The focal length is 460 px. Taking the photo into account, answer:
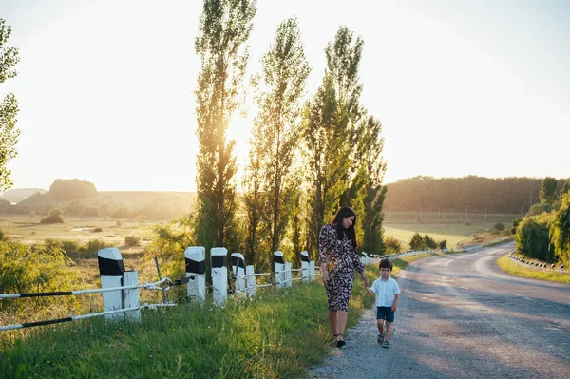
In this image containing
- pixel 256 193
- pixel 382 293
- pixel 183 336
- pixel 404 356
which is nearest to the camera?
pixel 183 336

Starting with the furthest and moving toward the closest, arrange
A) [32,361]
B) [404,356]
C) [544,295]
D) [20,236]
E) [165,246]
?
[20,236]
[165,246]
[544,295]
[404,356]
[32,361]

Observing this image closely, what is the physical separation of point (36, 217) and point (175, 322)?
74673mm

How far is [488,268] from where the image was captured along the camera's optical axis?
37562mm

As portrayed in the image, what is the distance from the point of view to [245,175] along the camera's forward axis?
19.9 meters

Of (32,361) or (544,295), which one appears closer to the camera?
(32,361)

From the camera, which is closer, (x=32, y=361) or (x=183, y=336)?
(x=32, y=361)

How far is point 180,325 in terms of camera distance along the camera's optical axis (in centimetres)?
550

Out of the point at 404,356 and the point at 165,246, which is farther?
the point at 165,246

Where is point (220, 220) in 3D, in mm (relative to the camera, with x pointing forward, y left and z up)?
(18375, 2569, -1256)

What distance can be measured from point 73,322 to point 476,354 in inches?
198

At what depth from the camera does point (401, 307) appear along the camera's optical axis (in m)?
12.0

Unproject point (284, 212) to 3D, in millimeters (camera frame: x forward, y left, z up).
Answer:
(20688, 21, -1028)

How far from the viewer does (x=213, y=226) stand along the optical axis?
18.4 m

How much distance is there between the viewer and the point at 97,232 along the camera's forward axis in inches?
2469

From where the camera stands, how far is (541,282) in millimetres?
22031

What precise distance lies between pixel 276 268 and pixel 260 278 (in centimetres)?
253

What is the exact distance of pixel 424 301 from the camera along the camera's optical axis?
13.5 meters

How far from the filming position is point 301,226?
2330cm

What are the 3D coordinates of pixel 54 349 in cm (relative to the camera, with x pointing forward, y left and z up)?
(432, 217, -150)

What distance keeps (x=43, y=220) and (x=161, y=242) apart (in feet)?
157

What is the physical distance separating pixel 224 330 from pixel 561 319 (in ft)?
24.4

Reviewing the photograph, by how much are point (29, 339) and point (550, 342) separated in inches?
272
